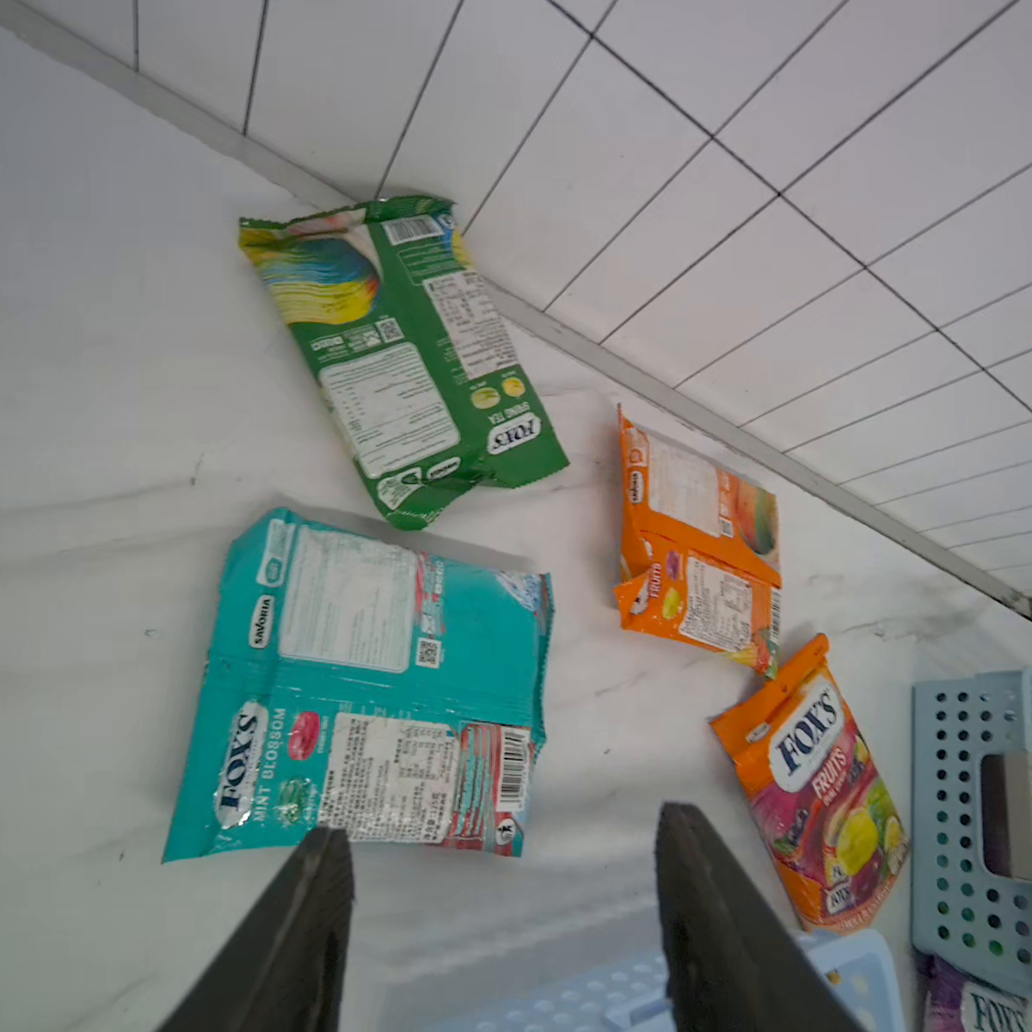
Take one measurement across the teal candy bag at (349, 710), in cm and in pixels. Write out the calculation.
Actual size ~ 16.7 cm
Edges: (204, 680), (537, 749)
Size in the image = sqrt((537 - 204)**2 + (749 - 680)**2) = 340 px
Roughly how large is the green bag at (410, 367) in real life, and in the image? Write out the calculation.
Actual size ~ 16.5 cm
Edges: (339, 209), (466, 490)
Size in the image = sqrt((466 - 339)**2 + (490 - 209)**2) = 308 px
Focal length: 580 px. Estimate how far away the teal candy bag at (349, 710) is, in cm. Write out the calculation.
Distance = focal length * actual size / size in the image = 580 * 16.7 / 340 = 28.5 cm
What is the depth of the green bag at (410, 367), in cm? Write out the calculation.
Distance = focal length * actual size / size in the image = 580 * 16.5 / 308 = 31.1 cm
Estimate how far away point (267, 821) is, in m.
0.238
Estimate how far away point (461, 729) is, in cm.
28.7
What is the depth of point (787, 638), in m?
0.446
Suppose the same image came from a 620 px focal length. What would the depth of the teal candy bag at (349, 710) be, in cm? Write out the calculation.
Distance = focal length * actual size / size in the image = 620 * 16.7 / 340 = 30.5 cm
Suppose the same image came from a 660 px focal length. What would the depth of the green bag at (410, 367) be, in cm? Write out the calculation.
Distance = focal length * actual size / size in the image = 660 * 16.5 / 308 = 35.4 cm
